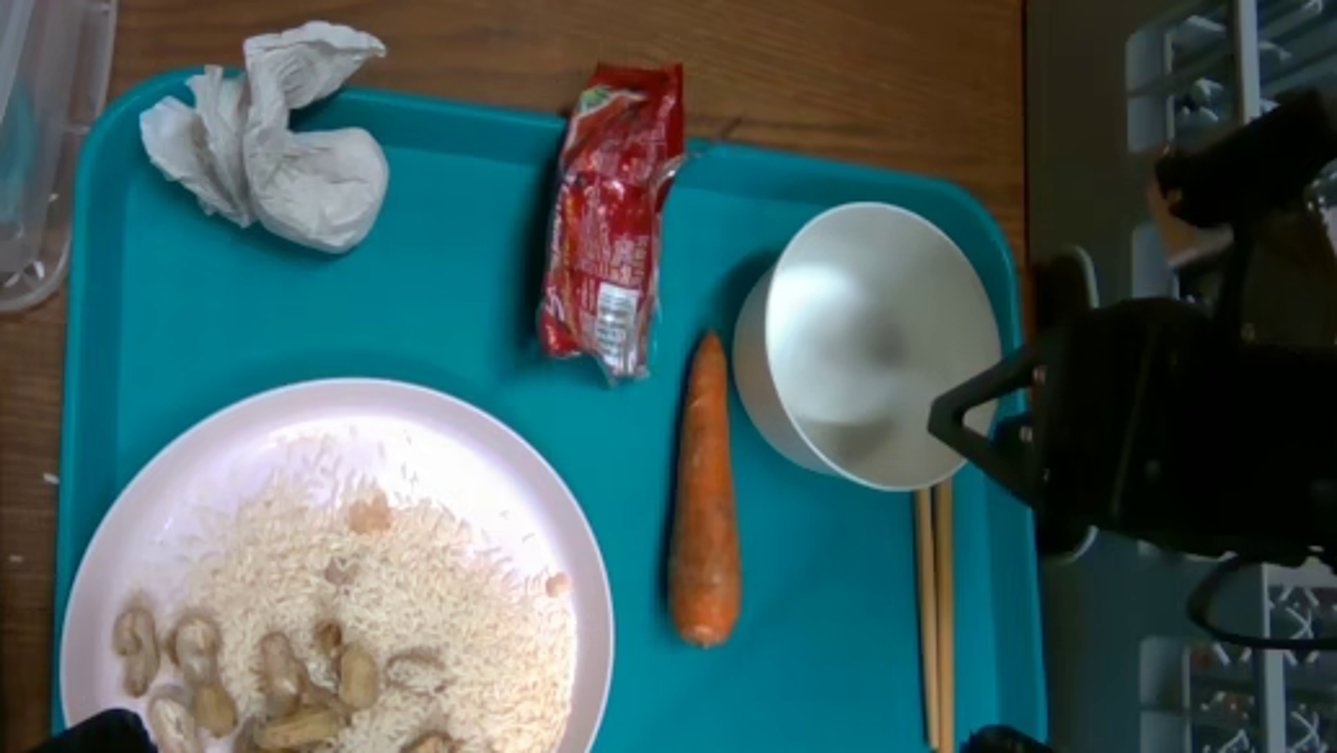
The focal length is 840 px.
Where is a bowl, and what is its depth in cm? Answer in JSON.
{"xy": [862, 329], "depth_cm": 38.0}
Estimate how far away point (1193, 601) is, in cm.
34.8
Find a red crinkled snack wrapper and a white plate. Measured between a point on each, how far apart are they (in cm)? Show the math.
Red crinkled snack wrapper: pixel (621, 146), depth ≈ 33.8 cm
White plate: pixel (420, 436), depth ≈ 31.1 cm
Difference across the image ≈ 14.0 cm
Depth difference = 33.8 − 31.1 = 2.7 cm
Total distance = √(difference across the image² + depth difference²) = √(14.0² + 2.7²) = 14.3 cm
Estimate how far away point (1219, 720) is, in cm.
34.0
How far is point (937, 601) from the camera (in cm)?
39.4
